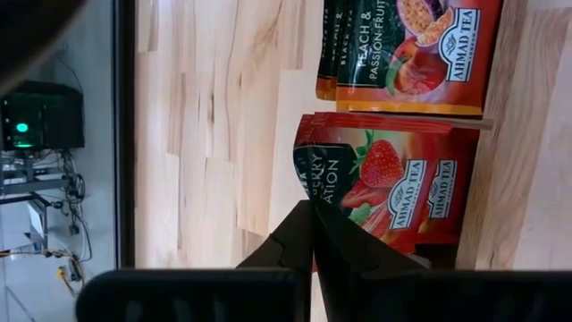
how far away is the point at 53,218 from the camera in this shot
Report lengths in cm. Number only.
284
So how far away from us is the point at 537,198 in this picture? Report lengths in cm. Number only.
16
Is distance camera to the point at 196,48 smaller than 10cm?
No.
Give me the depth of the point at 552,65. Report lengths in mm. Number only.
147
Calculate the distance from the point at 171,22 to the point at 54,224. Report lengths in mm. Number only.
3434
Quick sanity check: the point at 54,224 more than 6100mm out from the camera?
No.
